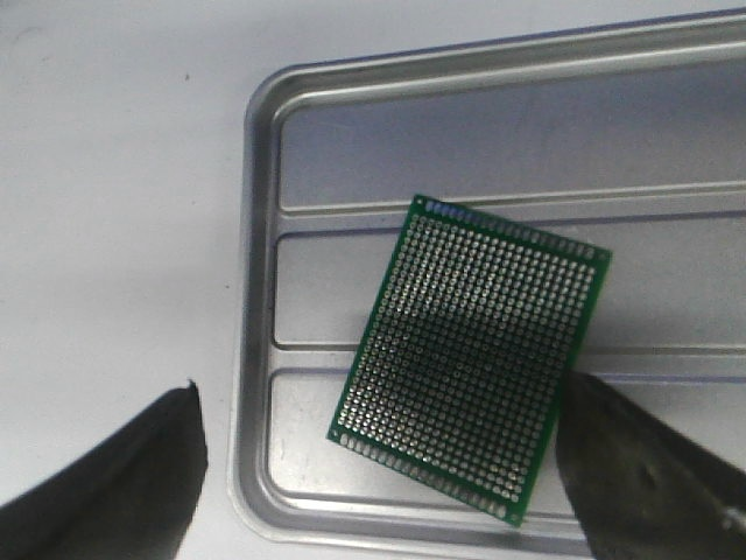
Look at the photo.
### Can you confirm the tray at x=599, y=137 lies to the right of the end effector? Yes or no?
Yes.

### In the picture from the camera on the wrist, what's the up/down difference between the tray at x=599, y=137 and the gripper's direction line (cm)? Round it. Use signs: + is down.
-5

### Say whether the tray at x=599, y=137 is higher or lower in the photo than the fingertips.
Higher.

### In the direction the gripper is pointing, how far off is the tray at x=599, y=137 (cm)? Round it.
8

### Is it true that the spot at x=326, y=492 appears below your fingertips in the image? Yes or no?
Yes.

